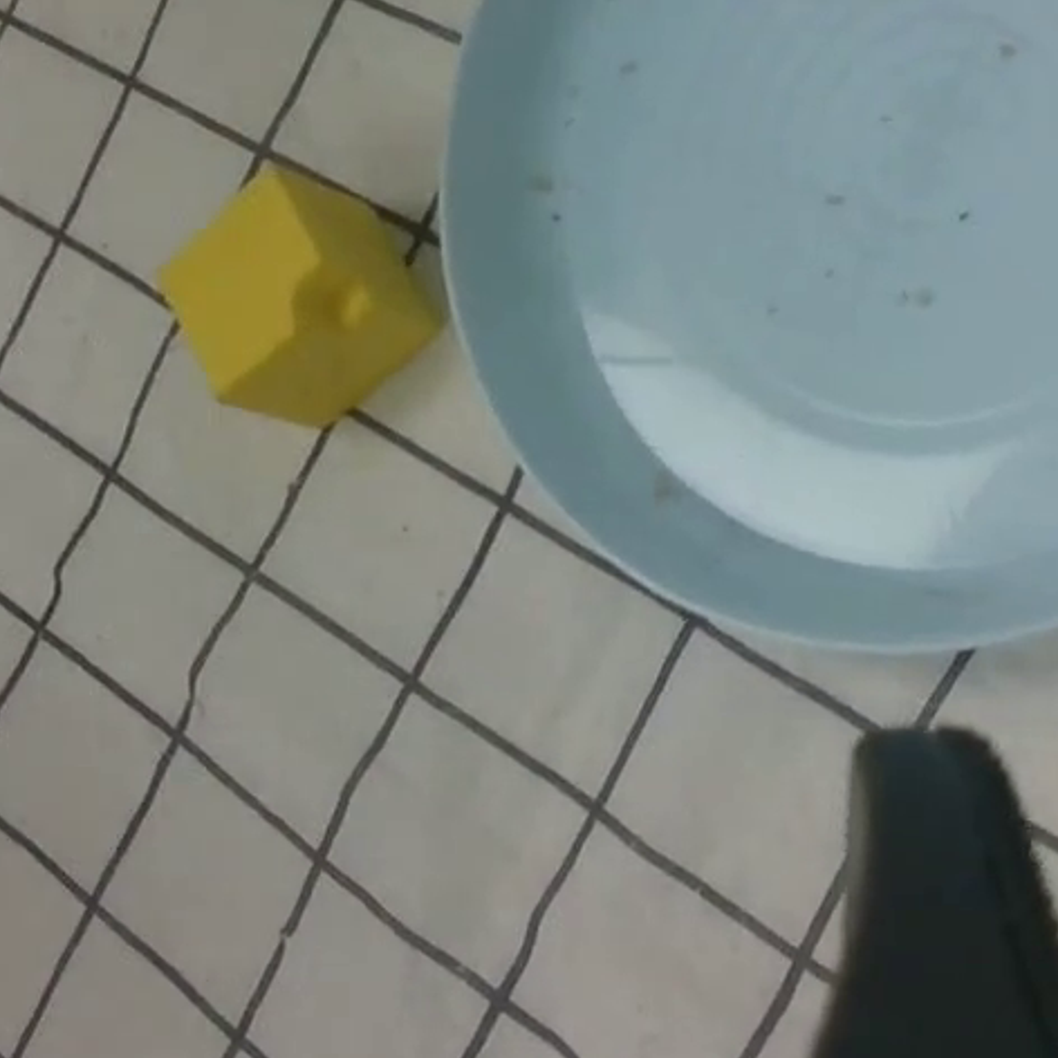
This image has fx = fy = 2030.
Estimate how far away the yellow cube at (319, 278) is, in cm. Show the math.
Physical size ≈ 4.8 cm
Endpoints: (208, 377), (382, 224)
Apparent size = √((382 - 208)² + (377 - 224)²) = 232 px
Depth = focal length · physical size / apparent size = 2030 · 4.8 / 232 = 42.0 cm
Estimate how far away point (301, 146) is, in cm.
44.2
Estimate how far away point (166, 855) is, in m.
0.422
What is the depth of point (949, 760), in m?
0.104
